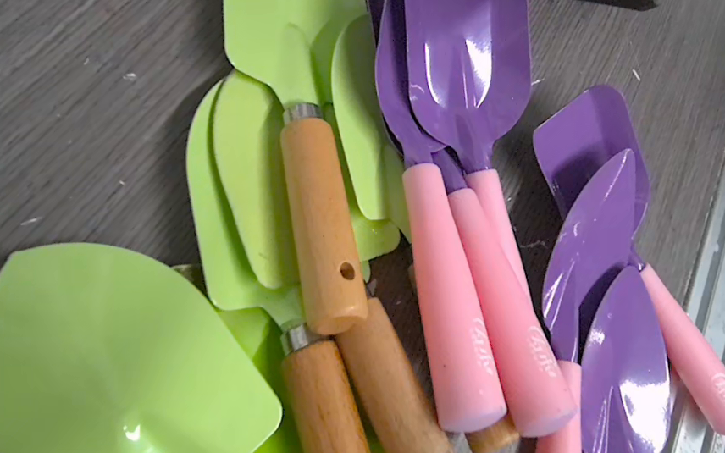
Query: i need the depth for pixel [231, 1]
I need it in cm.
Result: ~23.3 cm
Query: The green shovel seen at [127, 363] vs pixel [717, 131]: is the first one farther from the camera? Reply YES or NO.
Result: NO
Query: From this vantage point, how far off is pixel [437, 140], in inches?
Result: ~10.2 in
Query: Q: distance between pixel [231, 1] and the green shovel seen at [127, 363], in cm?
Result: ~13.5 cm
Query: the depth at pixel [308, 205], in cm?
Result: ~21.2 cm
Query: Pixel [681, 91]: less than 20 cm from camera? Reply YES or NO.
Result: NO
